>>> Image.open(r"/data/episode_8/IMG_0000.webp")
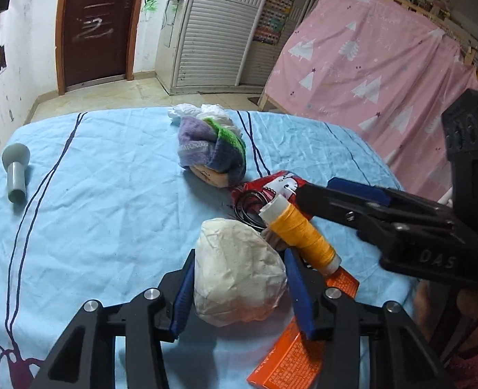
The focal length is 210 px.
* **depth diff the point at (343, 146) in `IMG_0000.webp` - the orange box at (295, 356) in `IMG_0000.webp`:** 21.5 centimetres
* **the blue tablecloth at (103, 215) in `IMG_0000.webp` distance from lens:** 12.6 centimetres
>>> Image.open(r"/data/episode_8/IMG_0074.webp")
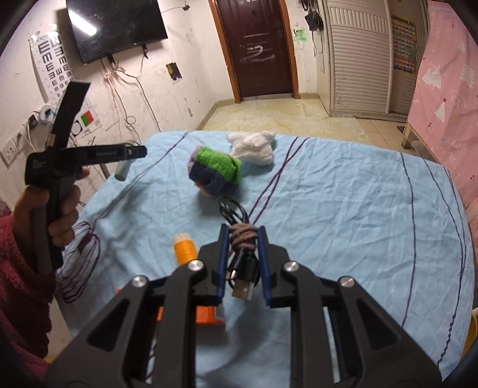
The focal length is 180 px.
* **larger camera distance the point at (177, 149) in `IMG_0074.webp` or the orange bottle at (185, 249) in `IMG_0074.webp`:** the point at (177, 149) in `IMG_0074.webp`
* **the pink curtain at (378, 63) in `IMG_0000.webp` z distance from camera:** 97.6 centimetres
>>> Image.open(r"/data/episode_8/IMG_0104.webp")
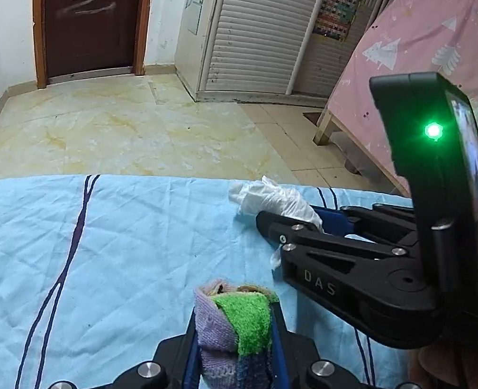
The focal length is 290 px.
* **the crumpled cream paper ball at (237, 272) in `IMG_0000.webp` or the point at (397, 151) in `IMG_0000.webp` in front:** the crumpled cream paper ball at (237, 272) in `IMG_0000.webp`
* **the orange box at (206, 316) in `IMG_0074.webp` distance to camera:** 9.6 centimetres
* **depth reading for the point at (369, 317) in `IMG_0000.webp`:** 6.0 centimetres
